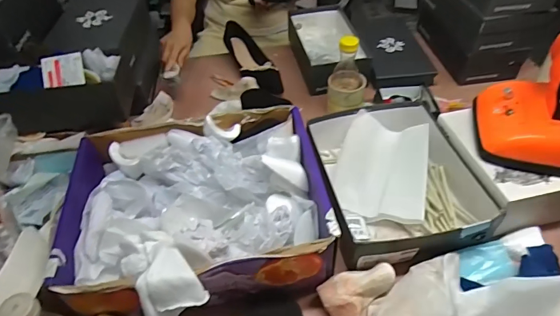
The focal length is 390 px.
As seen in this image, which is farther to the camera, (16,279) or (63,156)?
(63,156)

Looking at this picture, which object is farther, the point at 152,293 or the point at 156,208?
the point at 156,208

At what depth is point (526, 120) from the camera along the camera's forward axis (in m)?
0.657

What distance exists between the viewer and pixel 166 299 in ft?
1.743

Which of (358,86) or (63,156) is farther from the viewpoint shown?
(358,86)

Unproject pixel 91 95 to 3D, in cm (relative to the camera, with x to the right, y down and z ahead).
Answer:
(-38.5, -12.8, 80.8)

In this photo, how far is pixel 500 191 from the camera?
63.8cm

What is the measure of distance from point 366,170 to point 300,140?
0.554 feet

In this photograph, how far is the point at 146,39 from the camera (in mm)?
1019

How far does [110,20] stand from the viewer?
0.968m

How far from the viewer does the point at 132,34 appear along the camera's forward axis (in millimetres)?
970

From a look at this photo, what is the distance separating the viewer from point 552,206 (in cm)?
66.0

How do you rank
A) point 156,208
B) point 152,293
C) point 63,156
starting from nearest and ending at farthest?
point 152,293, point 156,208, point 63,156

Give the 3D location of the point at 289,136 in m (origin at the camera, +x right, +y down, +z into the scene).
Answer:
(0.017, -0.038, 0.701)

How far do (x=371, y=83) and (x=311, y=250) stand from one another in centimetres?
57.7

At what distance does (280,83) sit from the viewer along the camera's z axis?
1029mm

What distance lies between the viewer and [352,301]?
24.09 inches

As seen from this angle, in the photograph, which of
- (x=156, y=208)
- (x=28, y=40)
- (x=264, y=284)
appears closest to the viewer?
(x=264, y=284)

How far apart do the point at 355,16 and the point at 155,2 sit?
1336mm

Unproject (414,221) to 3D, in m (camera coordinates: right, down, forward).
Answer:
(0.234, 0.110, 0.691)

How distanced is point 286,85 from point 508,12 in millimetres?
534

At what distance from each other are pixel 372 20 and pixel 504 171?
87.14 inches

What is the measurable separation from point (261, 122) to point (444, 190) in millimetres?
372
